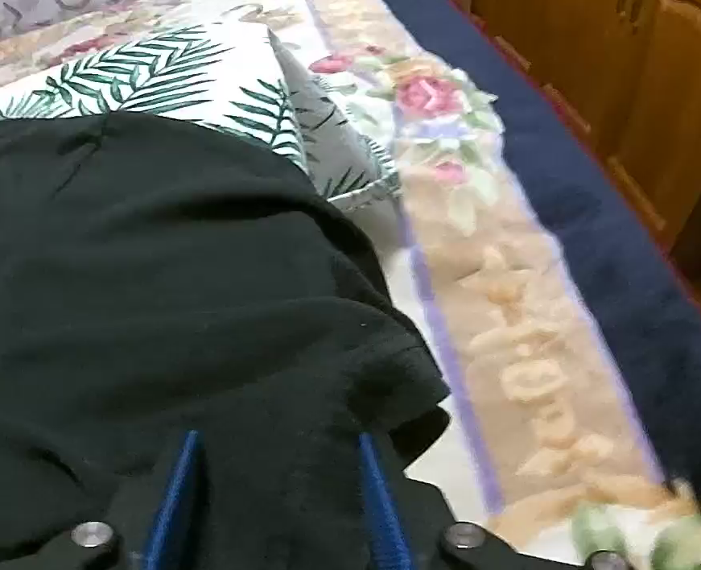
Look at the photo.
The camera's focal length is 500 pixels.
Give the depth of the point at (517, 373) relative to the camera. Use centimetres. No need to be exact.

about 45 cm

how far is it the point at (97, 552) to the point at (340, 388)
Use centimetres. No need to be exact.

about 7 cm

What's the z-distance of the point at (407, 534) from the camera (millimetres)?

about 78 mm

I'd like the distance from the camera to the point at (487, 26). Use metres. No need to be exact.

about 1.65 m

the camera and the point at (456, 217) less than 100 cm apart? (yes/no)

yes

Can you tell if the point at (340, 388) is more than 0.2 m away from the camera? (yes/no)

no

